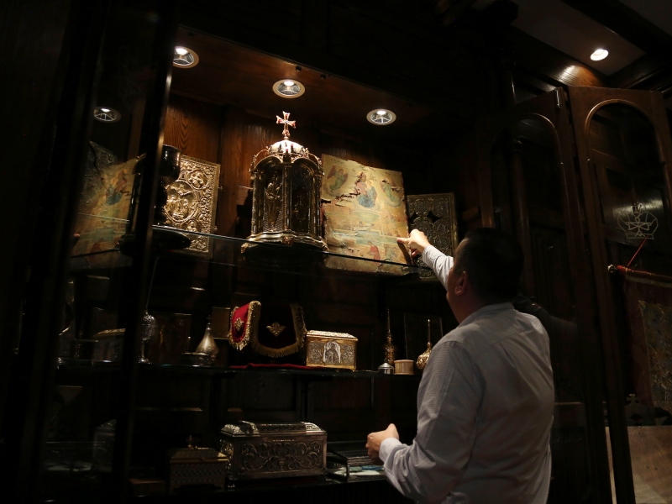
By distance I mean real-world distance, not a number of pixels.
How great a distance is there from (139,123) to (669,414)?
2.50 m

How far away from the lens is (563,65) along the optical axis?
3.20 metres

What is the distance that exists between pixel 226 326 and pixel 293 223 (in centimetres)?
54

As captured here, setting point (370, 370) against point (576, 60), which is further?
point (576, 60)

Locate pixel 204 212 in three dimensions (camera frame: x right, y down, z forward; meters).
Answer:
(-0.58, -0.18, 2.31)

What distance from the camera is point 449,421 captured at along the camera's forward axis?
1344 millimetres

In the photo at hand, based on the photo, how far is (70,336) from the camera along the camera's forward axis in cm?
127

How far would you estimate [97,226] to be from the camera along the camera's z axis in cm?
136

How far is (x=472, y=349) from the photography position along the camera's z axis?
4.64ft

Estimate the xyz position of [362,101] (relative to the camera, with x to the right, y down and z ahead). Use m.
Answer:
(0.13, -0.76, 2.61)

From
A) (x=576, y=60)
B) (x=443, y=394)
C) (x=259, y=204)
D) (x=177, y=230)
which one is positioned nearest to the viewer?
(x=443, y=394)

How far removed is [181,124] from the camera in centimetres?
243

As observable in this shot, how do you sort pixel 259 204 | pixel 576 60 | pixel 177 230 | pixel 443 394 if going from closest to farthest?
pixel 443 394
pixel 177 230
pixel 259 204
pixel 576 60

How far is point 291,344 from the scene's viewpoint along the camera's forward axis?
7.31ft

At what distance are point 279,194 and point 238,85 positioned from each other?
22.9 inches

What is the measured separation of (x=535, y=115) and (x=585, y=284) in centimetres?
85

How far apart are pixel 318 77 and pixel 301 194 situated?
1.82ft

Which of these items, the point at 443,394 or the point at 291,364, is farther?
the point at 291,364

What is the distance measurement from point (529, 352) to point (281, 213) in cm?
123

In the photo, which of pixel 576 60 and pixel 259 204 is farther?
pixel 576 60

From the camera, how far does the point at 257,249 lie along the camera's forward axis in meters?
2.23

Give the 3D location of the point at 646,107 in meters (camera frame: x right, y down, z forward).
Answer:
(1.50, -0.70, 2.45)

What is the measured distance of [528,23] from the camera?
9.80ft
